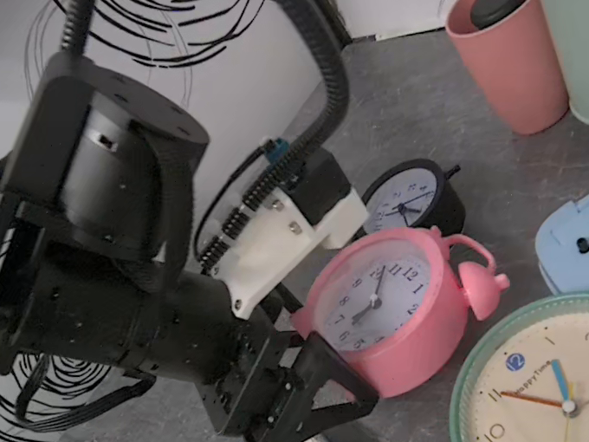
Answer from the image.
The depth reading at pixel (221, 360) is 30.9 centimetres.
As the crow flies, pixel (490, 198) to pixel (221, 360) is 27.9 centimetres.
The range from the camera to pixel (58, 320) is 26.1 centimetres.
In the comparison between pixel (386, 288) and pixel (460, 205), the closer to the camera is pixel (386, 288).
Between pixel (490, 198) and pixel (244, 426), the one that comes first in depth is pixel (244, 426).
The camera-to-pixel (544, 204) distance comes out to 44.0 centimetres.
